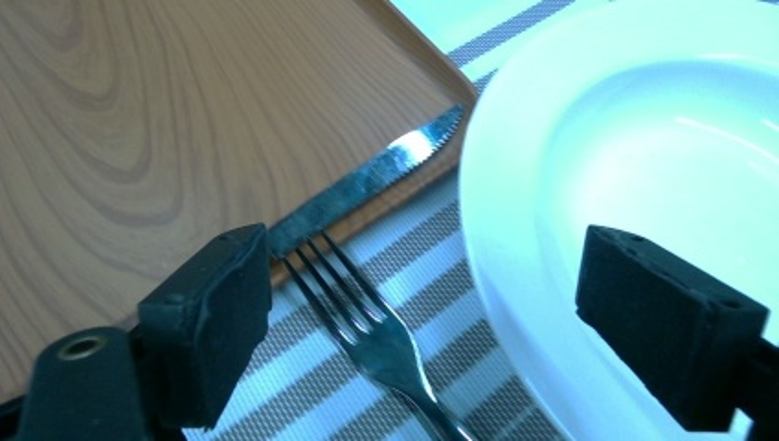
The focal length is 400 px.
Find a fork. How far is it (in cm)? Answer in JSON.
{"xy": [368, 331], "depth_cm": 15.0}
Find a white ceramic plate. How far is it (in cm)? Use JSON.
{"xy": [623, 135], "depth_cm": 17.6}
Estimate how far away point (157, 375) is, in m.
0.064
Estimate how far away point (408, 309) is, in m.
0.155
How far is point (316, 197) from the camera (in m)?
0.165
